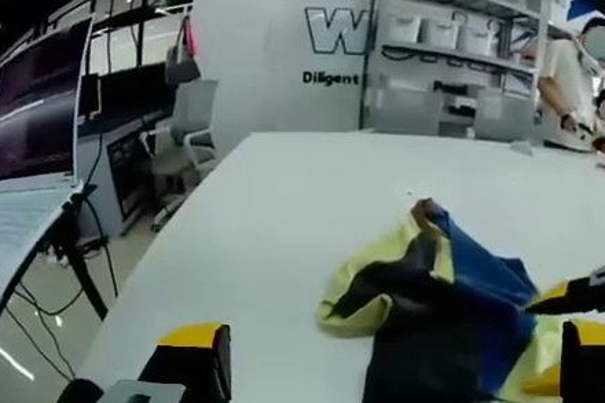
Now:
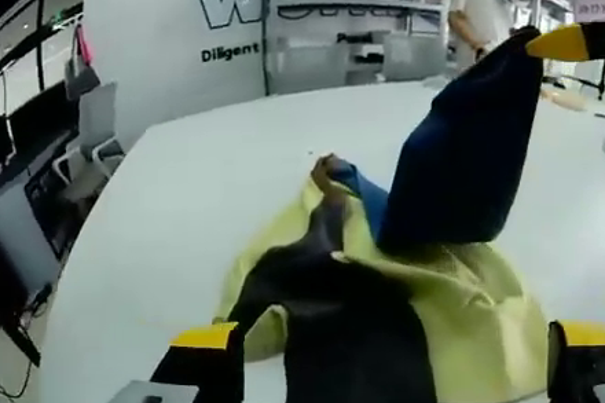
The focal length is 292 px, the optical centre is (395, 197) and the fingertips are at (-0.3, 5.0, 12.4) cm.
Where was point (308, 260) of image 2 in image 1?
[406, 273]
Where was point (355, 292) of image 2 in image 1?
[439, 301]
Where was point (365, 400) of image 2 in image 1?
[429, 380]
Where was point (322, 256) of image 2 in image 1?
[418, 272]
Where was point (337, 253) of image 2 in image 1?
[431, 272]
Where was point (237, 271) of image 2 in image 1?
[344, 272]
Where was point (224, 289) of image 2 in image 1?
[331, 283]
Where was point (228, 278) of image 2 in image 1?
[336, 276]
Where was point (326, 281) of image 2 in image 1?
[419, 290]
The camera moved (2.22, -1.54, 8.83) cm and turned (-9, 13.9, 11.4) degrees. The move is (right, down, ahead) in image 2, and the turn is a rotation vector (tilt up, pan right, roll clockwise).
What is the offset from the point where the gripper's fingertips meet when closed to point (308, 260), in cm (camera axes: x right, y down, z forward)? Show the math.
In image 1: (406, 273)
Lens distortion: too large to triangulate
Estimated depth ≈ 23.4 cm
Right of the camera ≈ -7.3 cm
Down from the camera ≈ 5.3 cm
Offset = (right, down, depth) - fingertips = (-7.3, 5.3, 23.4) - (-0.3, 5.0, 12.4) = (-7.0, 0.3, 11.0) cm
Between the fingers? no
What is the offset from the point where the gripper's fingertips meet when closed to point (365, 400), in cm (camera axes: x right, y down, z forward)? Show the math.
In image 1: (429, 380)
Lens distortion: too large to triangulate
Estimated depth ≈ 15.6 cm
Right of the camera ≈ -2.0 cm
Down from the camera ≈ 13.2 cm
Offset = (right, down, depth) - fingertips = (-2.0, 13.2, 15.6) - (-0.3, 5.0, 12.4) = (-1.7, 8.2, 3.2) cm
Between the fingers? no
